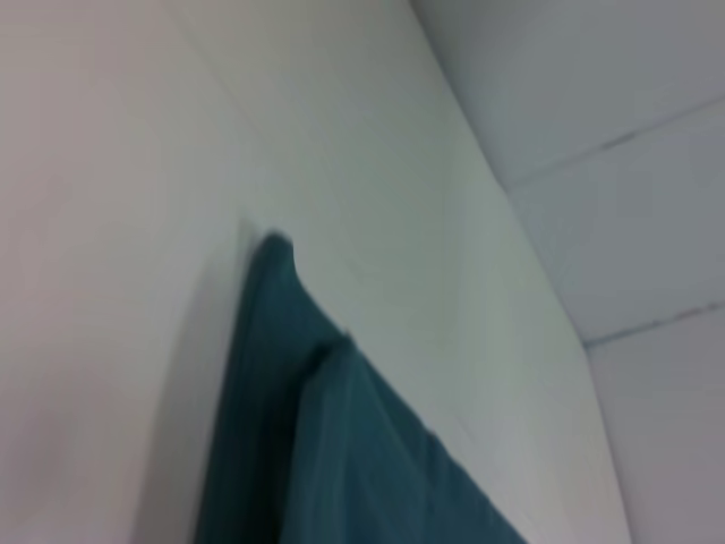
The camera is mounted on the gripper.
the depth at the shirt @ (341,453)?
Approx. 0.293m.
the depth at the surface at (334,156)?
Approx. 0.450m.
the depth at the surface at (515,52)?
Approx. 0.897m.
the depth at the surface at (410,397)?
Approx. 0.421m.
